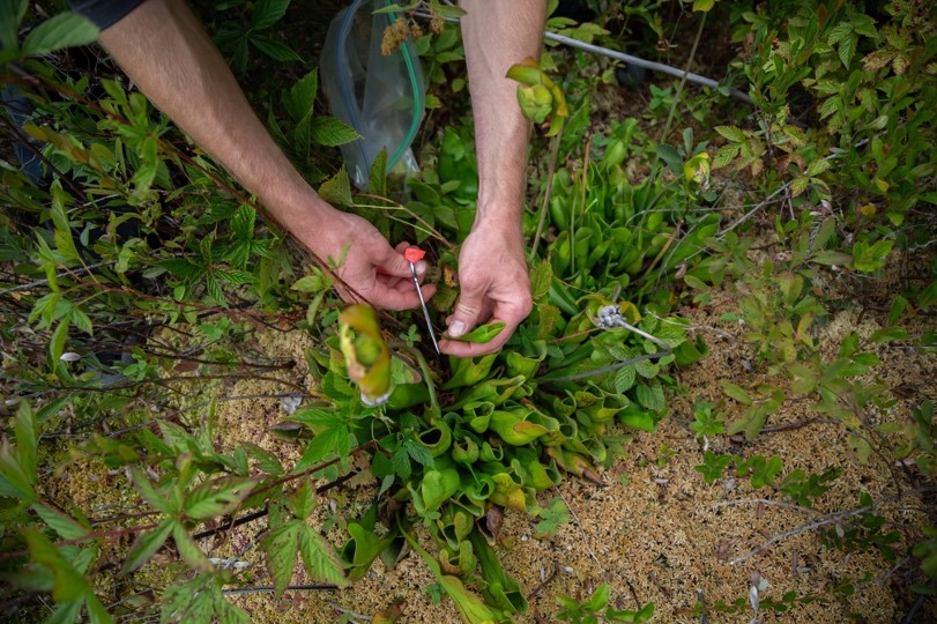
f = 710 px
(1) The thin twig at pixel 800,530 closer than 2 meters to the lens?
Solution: Yes.
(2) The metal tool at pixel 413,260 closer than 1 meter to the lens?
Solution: Yes.
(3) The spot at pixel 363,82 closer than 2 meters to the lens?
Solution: Yes.
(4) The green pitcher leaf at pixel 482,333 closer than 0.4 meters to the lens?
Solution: No.
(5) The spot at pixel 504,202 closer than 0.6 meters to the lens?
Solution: No.
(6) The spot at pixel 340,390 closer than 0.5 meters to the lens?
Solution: No.
